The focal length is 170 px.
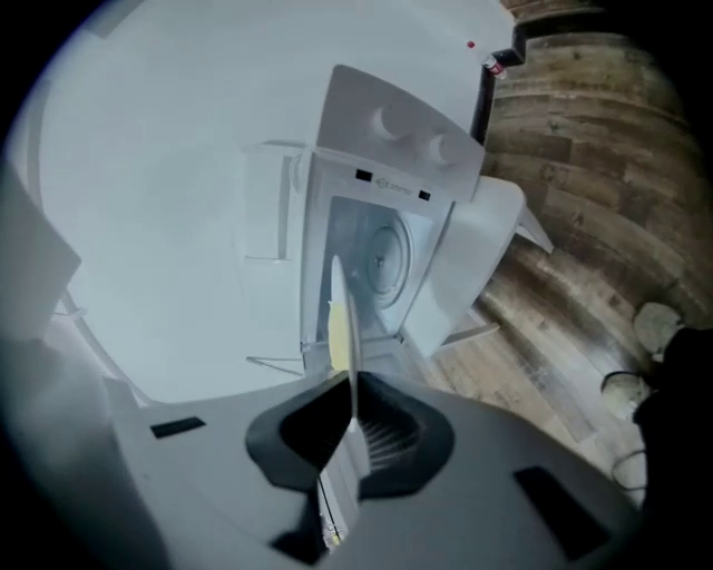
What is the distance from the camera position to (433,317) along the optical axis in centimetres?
32.6

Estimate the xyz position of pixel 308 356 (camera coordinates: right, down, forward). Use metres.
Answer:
(-0.097, 0.140, 0.310)

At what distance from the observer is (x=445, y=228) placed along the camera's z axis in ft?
0.964

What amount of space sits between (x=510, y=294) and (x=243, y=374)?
1323 millimetres

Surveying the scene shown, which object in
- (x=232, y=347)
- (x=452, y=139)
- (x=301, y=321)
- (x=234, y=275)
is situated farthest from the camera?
(x=232, y=347)

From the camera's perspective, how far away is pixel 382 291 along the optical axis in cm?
42.7

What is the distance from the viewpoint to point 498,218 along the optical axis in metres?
0.203

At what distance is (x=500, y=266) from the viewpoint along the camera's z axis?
48.6 centimetres

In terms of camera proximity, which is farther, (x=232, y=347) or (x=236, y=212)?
(x=232, y=347)

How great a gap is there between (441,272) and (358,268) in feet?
0.943

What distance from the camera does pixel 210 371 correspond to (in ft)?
2.322

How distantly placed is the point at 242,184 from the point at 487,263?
1.998ft

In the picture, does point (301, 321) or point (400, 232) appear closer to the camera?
point (301, 321)

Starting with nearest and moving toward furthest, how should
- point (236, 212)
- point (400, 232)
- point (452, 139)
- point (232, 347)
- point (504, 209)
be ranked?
point (452, 139) → point (504, 209) → point (400, 232) → point (236, 212) → point (232, 347)

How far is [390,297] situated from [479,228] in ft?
0.781

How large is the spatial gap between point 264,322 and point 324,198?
64.8 centimetres

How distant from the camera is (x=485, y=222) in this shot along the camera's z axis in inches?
8.80

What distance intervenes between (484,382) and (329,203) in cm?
82.1

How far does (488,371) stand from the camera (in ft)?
1.731

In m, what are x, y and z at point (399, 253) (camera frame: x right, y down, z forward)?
(0.093, -0.073, 0.366)

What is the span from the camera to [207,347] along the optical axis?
2.072 ft

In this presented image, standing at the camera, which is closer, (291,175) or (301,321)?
(301,321)

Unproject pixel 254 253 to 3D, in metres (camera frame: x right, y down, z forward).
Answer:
(-0.336, -0.107, 0.496)
